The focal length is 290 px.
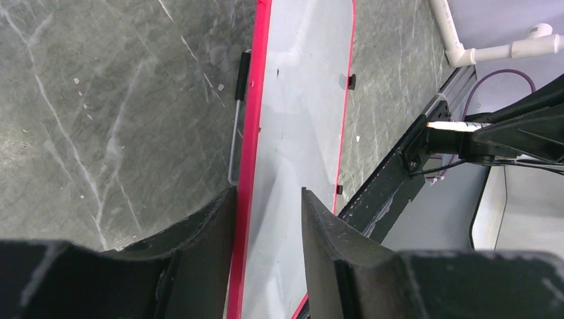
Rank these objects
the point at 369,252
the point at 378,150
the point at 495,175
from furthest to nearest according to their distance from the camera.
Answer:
the point at 495,175 → the point at 378,150 → the point at 369,252

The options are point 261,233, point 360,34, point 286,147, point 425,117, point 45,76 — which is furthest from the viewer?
point 425,117

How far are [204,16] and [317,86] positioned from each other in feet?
0.49

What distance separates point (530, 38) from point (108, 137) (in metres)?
0.70

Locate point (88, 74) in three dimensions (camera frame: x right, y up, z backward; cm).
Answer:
(-15.9, 7.2, -23.4)

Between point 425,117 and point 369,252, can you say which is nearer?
point 369,252

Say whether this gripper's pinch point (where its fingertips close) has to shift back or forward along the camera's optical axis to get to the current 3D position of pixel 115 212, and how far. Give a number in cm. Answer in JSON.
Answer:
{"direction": "forward", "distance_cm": 10.7}

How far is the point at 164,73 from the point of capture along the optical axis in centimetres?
27.1

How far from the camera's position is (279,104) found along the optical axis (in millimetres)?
165

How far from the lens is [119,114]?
0.25 meters

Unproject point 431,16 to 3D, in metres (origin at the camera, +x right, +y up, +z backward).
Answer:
(0.301, 0.290, -0.570)

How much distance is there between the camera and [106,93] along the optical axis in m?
0.24

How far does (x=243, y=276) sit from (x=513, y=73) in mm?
831

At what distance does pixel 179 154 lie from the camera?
286mm

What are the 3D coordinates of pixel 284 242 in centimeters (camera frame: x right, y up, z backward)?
(0.2, -5.4, -19.1)

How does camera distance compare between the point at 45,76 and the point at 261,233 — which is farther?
the point at 45,76

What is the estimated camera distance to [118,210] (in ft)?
0.84

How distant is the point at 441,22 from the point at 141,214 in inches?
25.15

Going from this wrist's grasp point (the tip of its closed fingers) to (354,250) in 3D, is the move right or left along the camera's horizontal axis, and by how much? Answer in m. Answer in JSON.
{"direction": "right", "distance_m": 0.025}

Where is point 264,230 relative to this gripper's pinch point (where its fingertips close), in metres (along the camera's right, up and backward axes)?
(-0.003, -0.021, -0.011)

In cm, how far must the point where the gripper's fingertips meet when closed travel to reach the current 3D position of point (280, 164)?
3.1

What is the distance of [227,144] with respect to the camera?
0.32 metres

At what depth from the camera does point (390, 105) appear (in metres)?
0.51

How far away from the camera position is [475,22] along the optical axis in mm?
655

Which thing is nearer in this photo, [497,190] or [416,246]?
[416,246]

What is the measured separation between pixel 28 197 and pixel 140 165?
8.2 cm

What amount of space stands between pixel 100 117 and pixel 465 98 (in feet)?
2.53
